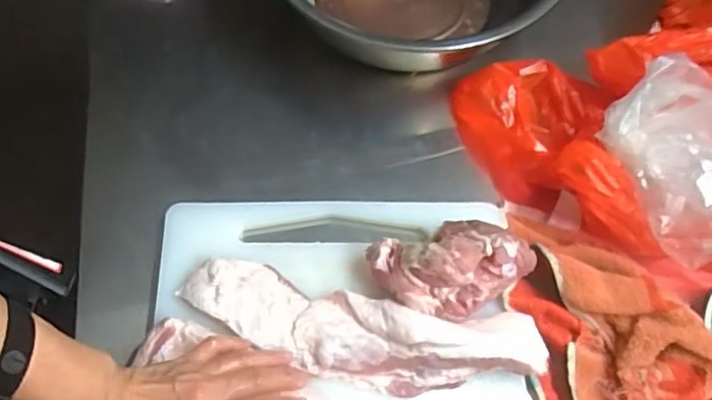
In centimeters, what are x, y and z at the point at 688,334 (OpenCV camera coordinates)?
(27.0, 11.0, 53.0)

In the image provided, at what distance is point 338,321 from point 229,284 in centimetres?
10.4

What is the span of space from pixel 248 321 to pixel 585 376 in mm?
297

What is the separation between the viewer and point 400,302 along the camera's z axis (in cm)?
54.3

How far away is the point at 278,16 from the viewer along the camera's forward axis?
2.232ft

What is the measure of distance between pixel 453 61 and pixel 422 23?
79mm

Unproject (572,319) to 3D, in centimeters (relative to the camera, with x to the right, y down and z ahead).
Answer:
(19.0, 10.5, 56.3)

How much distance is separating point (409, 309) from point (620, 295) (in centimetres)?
18.1

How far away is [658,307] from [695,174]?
0.388ft

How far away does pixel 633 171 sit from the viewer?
575mm

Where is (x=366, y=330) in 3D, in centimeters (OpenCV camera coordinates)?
(0.8, 11.3, 53.9)

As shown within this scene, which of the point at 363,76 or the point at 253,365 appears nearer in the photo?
the point at 253,365

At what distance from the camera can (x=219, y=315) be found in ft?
1.800

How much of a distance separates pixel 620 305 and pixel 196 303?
37.2 centimetres

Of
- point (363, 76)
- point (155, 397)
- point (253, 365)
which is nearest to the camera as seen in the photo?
point (155, 397)

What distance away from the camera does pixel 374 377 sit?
1.777 feet

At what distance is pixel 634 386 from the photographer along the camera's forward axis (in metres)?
0.542

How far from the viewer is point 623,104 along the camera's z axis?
1.824 feet

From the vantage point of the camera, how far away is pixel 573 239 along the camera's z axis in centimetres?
61.1

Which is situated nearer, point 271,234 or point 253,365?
point 253,365

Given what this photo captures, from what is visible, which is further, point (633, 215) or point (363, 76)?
point (363, 76)

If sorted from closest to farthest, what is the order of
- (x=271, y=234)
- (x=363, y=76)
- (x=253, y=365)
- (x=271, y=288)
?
(x=253, y=365) < (x=271, y=288) < (x=271, y=234) < (x=363, y=76)

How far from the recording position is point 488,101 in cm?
66.7
